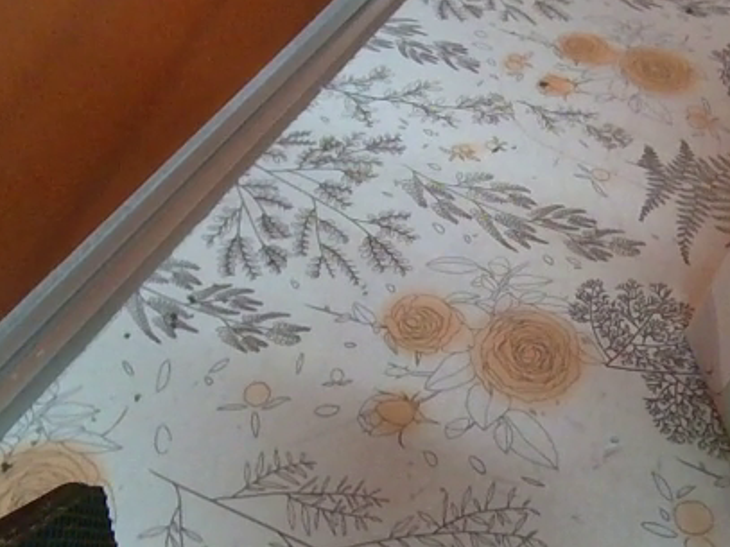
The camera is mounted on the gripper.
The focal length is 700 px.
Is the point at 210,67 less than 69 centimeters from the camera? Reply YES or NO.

YES

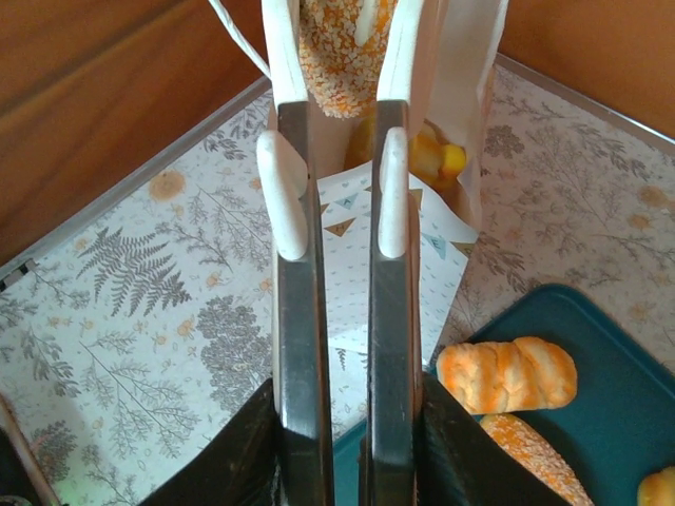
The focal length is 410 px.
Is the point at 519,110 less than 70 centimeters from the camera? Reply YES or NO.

YES

